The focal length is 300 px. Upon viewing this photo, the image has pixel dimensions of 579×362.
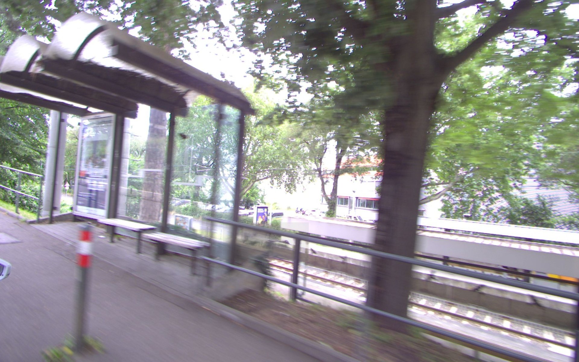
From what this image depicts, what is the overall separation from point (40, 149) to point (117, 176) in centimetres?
1050

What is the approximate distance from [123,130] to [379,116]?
198 inches

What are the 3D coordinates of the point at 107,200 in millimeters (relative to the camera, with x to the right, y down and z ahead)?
(-3413, 208, 5534)

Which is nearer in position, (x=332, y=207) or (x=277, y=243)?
(x=277, y=243)

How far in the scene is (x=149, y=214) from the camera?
406 inches

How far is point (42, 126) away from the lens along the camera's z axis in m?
12.1

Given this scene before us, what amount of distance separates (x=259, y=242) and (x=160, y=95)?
1924cm

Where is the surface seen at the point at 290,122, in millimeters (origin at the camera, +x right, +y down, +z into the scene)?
(-10, -1894, 8777)

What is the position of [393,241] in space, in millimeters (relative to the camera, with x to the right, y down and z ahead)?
(1078, 526, 3129)

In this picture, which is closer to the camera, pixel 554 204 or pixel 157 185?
pixel 157 185

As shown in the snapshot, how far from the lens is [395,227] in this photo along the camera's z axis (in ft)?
10.3

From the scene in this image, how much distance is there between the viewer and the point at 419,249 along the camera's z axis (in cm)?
314

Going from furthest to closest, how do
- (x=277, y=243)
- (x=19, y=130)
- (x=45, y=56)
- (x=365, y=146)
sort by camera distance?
(x=277, y=243), (x=19, y=130), (x=365, y=146), (x=45, y=56)

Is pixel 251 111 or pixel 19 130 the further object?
pixel 19 130

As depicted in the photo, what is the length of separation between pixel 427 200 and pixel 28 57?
18.0ft

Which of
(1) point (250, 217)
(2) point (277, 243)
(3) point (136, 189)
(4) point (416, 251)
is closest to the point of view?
(4) point (416, 251)

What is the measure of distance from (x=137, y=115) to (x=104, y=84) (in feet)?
6.53

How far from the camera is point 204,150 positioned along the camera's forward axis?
44.4 meters

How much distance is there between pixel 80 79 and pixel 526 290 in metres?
17.7

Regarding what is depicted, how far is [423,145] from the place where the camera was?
314cm

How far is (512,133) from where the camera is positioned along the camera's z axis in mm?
6059

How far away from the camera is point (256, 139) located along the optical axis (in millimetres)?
36766

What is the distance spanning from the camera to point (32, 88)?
443cm
